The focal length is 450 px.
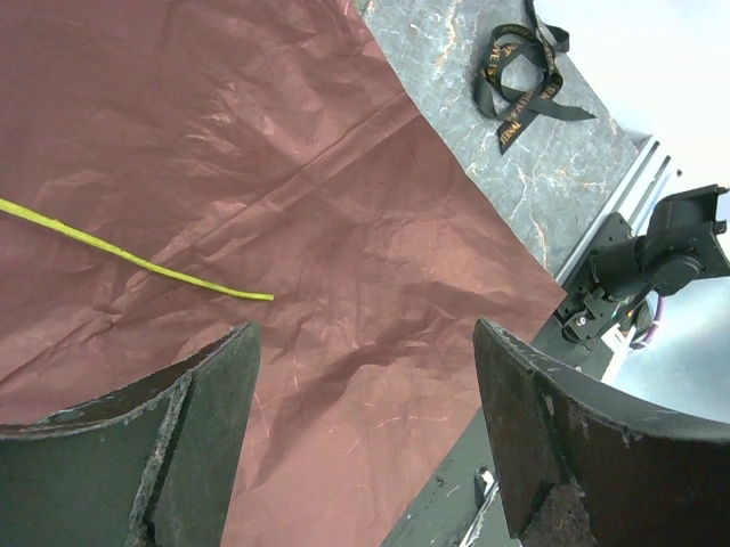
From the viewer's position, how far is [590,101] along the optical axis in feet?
2.117

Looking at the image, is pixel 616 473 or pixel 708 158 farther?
pixel 708 158

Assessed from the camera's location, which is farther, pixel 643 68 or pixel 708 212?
pixel 643 68

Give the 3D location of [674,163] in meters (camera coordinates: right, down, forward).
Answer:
(0.483, -0.178, 0.703)

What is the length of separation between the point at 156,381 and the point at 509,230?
41.9 cm

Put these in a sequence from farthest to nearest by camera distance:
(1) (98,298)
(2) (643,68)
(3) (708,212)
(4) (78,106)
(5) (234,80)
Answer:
(2) (643,68) → (3) (708,212) → (5) (234,80) → (4) (78,106) → (1) (98,298)

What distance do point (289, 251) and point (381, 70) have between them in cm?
19.9

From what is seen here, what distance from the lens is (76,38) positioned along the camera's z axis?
1.113 feet

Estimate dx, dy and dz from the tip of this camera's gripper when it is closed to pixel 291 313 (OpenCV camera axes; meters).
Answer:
(-0.063, 0.013, 0.212)

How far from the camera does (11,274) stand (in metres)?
0.283

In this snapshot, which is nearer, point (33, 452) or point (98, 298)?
point (33, 452)

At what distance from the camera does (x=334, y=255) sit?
39.1cm

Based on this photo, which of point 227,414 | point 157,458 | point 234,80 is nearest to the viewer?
point 157,458

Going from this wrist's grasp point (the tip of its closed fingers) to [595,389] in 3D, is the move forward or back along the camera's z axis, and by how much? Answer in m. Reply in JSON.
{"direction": "back", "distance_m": 0.059}

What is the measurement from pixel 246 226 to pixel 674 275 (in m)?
0.403

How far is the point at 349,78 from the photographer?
16.26 inches

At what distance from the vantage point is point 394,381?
37.9cm

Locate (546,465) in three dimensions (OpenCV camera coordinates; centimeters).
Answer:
(3.5, 3.8, 8.9)

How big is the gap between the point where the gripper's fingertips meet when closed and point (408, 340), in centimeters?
25.1

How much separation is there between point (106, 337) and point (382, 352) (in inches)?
8.18

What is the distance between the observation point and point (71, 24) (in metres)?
0.340

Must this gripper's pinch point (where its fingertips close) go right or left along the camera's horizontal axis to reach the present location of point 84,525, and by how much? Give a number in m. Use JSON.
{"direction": "left", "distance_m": 0.039}

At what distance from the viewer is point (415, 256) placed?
41.9cm

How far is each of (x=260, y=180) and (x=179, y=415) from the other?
0.314 metres

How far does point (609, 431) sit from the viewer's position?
0.066m

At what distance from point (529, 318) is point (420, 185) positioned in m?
0.171

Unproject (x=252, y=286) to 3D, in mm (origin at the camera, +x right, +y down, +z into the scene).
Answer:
(-94, 9, 352)
